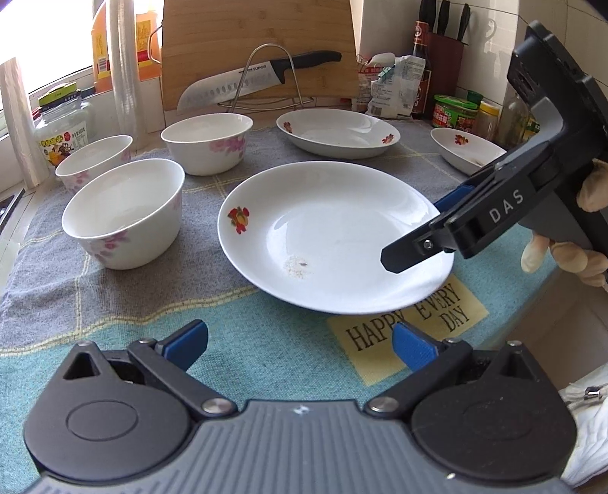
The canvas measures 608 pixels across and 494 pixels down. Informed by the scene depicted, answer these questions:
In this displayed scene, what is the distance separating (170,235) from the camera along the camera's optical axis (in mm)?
206

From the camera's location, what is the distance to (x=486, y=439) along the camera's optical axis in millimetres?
41

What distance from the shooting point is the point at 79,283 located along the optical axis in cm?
18.4

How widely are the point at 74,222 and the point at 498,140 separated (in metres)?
0.751

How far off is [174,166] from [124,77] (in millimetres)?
277

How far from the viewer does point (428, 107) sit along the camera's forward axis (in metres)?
0.570

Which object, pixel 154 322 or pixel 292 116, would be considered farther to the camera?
pixel 292 116

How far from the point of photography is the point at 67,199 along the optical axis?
28.1cm

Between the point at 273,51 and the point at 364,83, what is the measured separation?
221 millimetres

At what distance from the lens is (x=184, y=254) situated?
22.0 cm

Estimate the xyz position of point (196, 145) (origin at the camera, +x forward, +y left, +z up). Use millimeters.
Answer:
(265, 110, 110)

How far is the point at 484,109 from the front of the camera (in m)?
0.481

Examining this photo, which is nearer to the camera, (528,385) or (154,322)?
(528,385)

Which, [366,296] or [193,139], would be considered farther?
[193,139]

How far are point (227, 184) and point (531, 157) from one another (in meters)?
0.286

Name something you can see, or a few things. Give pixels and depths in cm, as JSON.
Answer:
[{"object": "cloth", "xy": [236, 342], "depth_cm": 16.7}]

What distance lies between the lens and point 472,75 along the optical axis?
517 millimetres

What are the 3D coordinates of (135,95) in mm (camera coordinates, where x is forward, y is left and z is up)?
(348, 271, 253)
